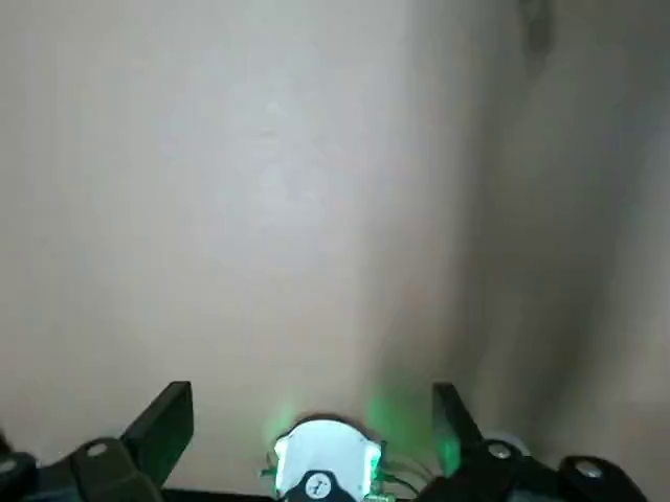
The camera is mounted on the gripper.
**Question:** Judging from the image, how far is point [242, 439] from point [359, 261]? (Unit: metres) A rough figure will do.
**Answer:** 0.42 m.

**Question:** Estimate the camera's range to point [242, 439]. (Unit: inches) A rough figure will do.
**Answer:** 28 in.

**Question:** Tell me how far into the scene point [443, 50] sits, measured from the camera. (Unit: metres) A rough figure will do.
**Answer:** 0.41 m.

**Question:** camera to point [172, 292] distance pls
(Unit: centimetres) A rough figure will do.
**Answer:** 57 cm.

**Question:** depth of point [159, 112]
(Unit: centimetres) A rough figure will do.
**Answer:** 45 cm.

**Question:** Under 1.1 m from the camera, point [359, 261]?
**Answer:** Yes.

